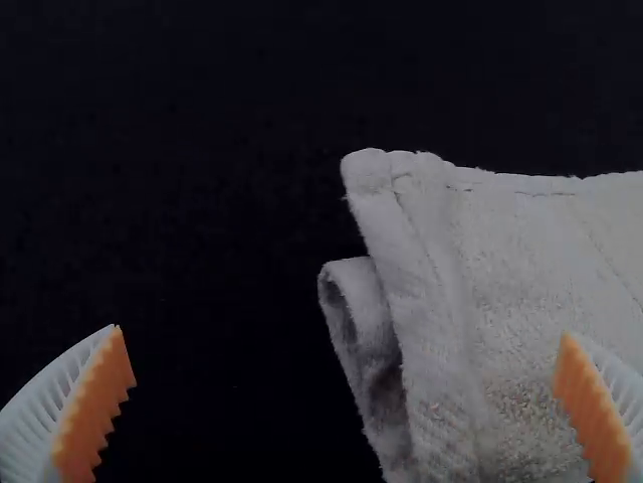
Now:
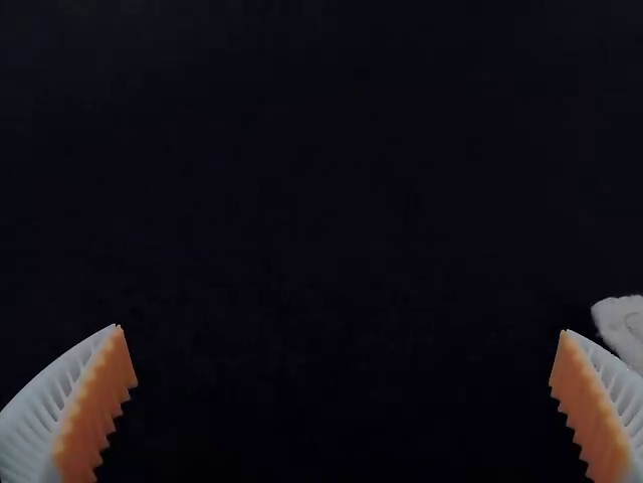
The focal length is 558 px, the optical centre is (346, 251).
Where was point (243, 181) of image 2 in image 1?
[219, 27]
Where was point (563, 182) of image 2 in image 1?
[557, 49]
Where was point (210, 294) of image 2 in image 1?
[178, 131]
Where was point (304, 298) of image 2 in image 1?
[283, 133]
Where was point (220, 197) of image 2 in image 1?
[194, 41]
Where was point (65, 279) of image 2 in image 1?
[22, 130]
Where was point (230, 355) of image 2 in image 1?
[197, 193]
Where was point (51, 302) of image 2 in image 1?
[5, 155]
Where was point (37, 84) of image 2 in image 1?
out of view
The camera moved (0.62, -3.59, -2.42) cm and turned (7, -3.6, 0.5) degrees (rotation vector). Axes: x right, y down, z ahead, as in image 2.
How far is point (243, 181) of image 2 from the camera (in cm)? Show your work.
In image 1: (219, 27)
Lens distortion: too large to triangulate
Estimated depth ≈ 25.2 cm
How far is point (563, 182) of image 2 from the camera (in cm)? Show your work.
In image 1: (557, 49)
Lens distortion: too large to triangulate
Estimated depth ≈ 27.0 cm
